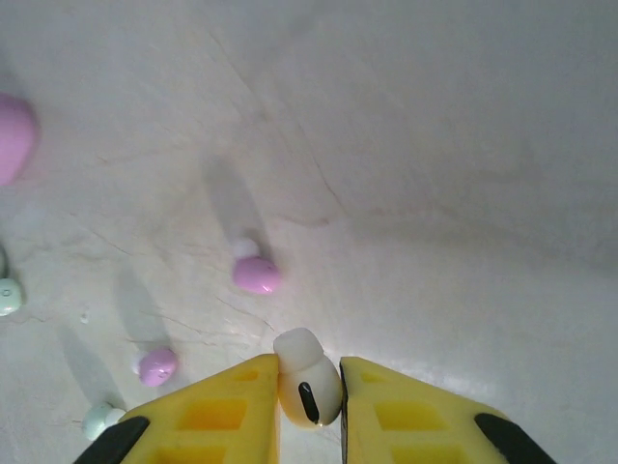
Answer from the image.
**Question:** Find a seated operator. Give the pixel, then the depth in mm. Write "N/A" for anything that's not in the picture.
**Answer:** N/A

**Question:** Locate a white earbud and estimate the distance from the camera (mm). Write "N/A" for anything that's not in the picture.
**Answer:** (307,385), 83 millimeters

